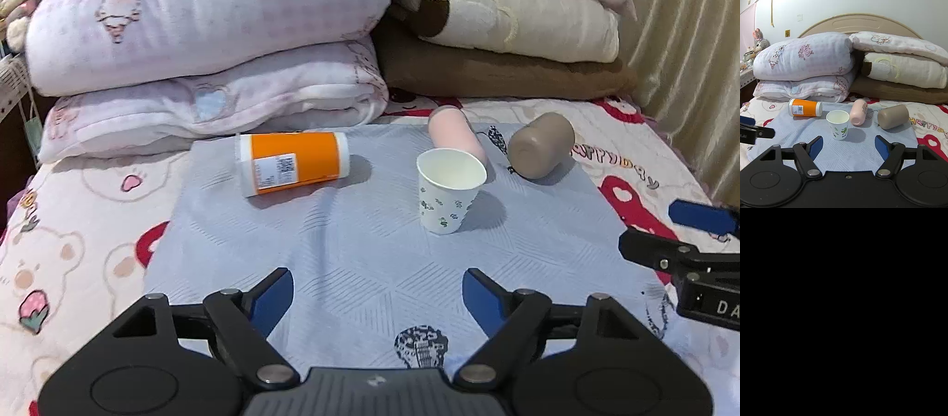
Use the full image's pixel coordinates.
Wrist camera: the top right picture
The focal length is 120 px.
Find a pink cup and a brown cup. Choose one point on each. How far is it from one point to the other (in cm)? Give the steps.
Pink cup: pixel (859, 113), depth ≈ 42.5 cm
Brown cup: pixel (893, 116), depth ≈ 39.1 cm
Difference across the image ≈ 11.8 cm
Depth difference = 42.5 - 39.1 = 3.4 cm
Straight-line distance = √(difference across the image² + depth difference²) = √(11.8² + 3.4²) = 12.3 cm
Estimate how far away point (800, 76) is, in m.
0.564
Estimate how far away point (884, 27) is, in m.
0.756
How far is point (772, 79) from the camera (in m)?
0.595
